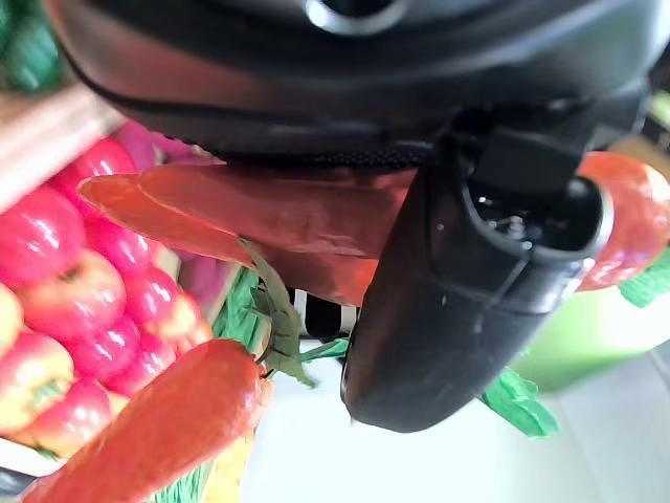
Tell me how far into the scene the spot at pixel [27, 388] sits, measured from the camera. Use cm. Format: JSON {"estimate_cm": 21}
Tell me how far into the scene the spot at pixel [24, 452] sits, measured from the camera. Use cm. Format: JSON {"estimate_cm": 23}
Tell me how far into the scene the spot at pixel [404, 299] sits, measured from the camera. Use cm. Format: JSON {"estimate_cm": 7}
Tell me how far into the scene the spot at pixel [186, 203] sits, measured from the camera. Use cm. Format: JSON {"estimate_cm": 9}
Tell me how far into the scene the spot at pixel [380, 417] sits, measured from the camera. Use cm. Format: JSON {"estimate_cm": 9}
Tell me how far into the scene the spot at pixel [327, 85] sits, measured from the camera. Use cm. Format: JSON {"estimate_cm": 5}
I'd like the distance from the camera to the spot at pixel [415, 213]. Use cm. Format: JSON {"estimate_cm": 6}
